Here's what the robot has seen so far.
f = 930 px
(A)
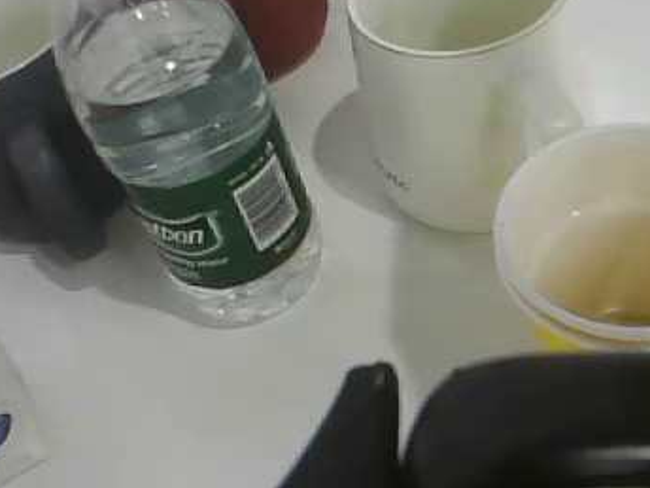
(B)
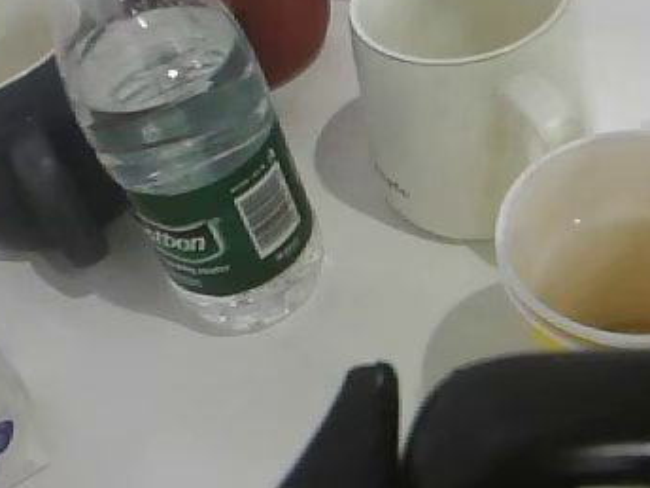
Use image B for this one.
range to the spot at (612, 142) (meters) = 0.263
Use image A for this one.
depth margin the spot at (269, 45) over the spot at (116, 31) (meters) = 0.161
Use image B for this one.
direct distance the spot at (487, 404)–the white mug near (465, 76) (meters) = 0.222
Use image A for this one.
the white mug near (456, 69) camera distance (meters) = 0.297
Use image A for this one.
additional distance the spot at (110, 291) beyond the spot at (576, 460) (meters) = 0.300
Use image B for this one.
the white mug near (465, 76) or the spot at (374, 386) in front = spot at (374, 386)
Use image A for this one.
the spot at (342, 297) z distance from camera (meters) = 0.351
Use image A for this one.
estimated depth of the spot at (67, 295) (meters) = 0.386
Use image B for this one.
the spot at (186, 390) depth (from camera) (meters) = 0.344
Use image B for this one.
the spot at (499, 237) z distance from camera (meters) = 0.245
